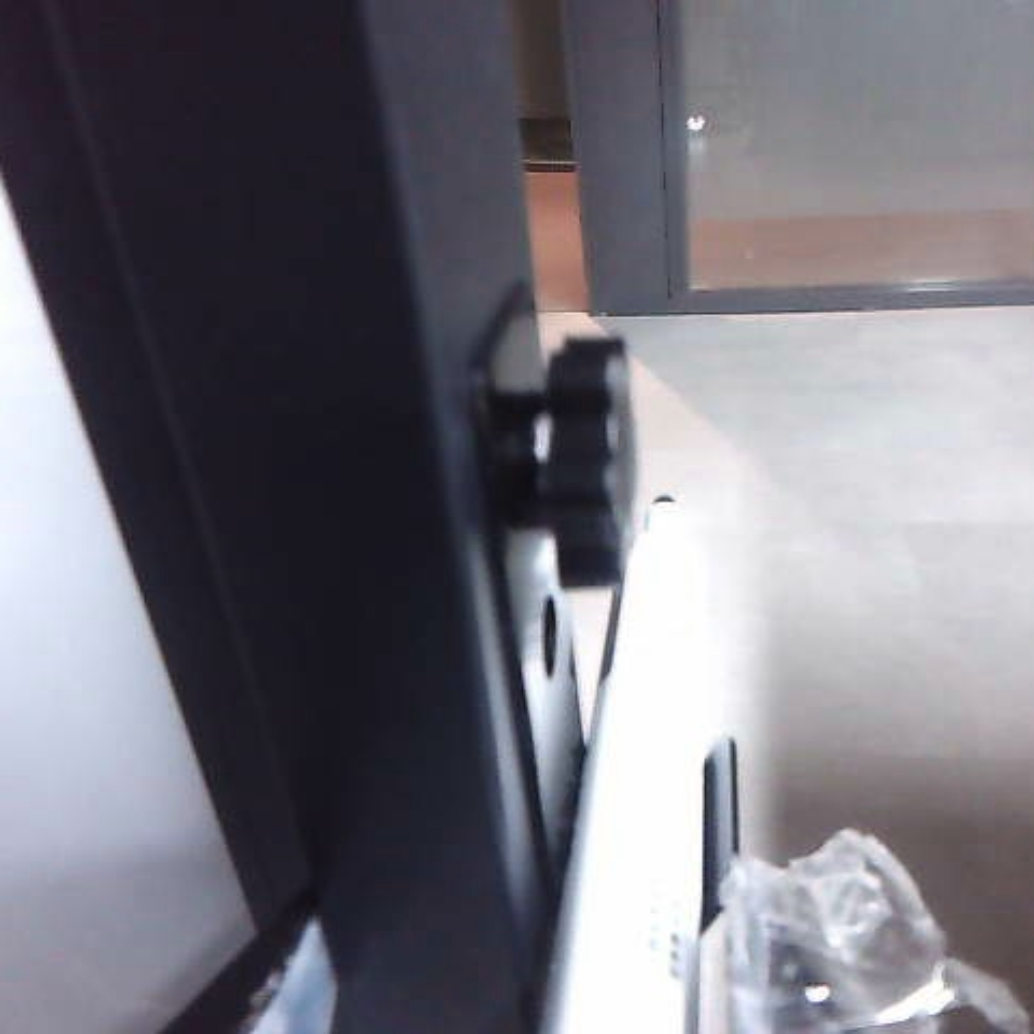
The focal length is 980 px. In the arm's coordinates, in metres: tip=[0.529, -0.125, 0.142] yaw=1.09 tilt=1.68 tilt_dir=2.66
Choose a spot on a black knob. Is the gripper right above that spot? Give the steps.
Black knob: pixel (576, 457)
Going straight down, the gripper lands at: (536, 895)
Error right in the image: about 0.007 m
Error up in the image: about 0.004 m
Image right, in the arm's axes = (cos(yaw), sin(yaw)) = (cos(1.09), sin(1.09)) = (0.462, 0.887)
Image up, in the arm's axes = (-sin(yaw), cos(yaw)) = (-0.887, 0.462)
Move = error right * image right + error up * image up = 0.007 * (0.462, 0.887) + 0.004 * (-0.887, 0.462) = (0.000, 0.008) m
Goal = tip + move = (0.529, -0.125) + (0.000, 0.008) = (0.529, -0.117) m
Length of the move = sqrt(0.000^2 + 0.008^2) = 0.008 m
Lined up (within 0.02 m)? 0.008 < 0.02, so yes
